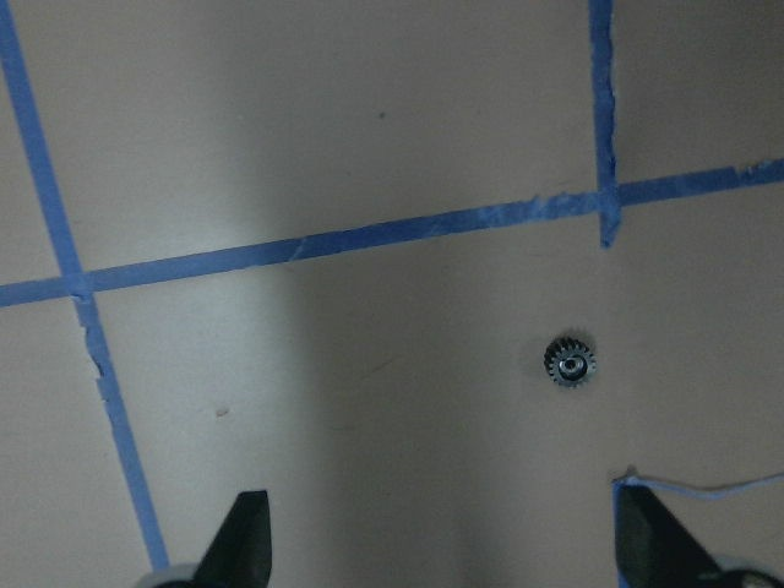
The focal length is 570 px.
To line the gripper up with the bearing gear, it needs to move 69 mm right.
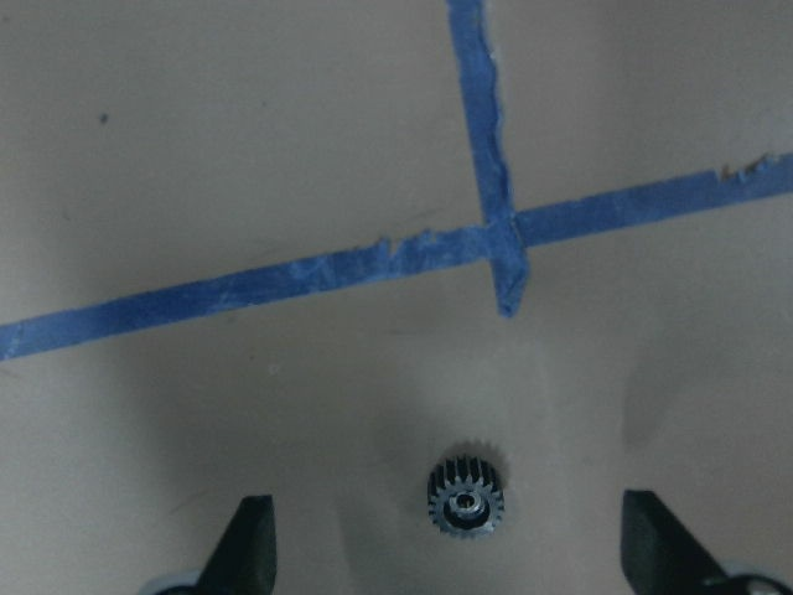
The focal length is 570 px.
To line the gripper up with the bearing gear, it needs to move 6 mm right.
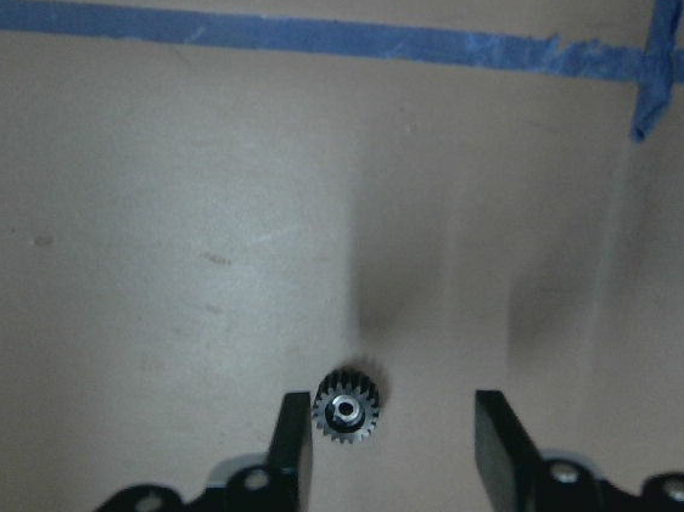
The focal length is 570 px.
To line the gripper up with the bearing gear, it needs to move 13 mm left.
